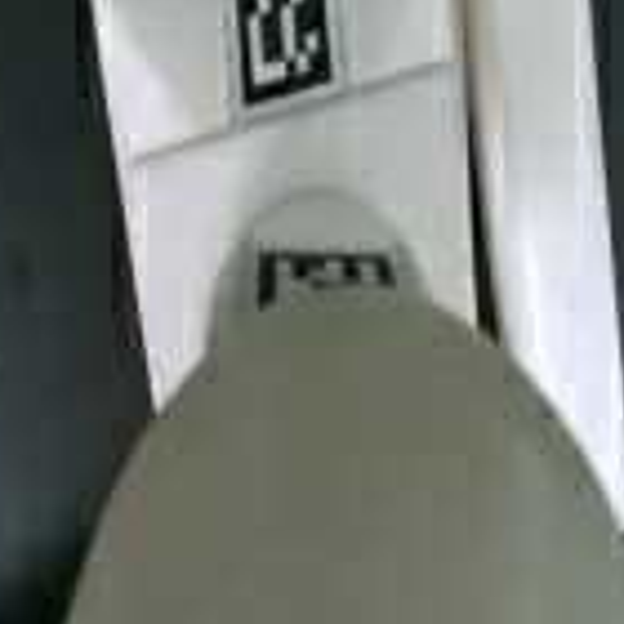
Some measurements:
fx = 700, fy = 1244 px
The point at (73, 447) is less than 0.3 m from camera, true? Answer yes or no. yes
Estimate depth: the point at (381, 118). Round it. 15 cm
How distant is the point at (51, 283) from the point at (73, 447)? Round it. 3 cm
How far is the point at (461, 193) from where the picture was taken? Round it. 16 cm
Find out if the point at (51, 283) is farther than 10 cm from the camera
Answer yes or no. yes
